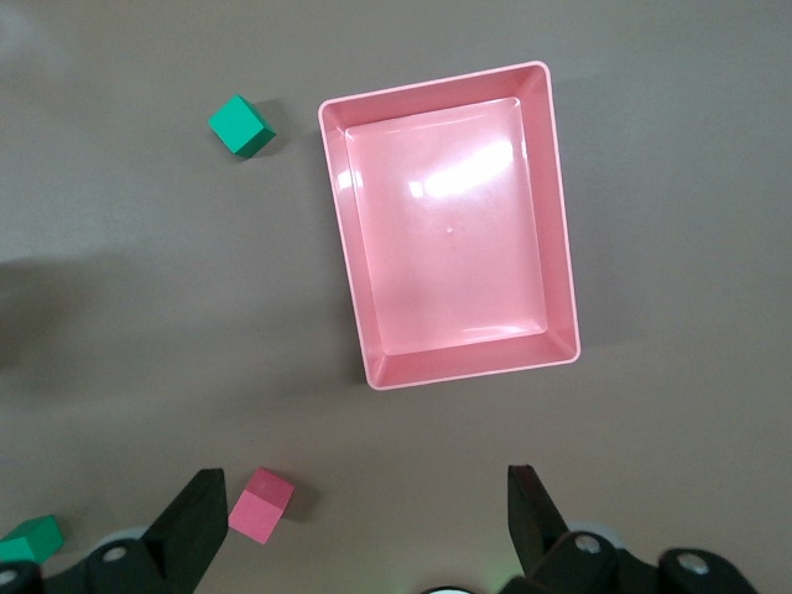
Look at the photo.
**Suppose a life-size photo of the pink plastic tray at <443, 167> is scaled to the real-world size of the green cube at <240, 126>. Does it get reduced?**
Yes.

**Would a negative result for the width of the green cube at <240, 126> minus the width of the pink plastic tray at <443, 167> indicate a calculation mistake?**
No.

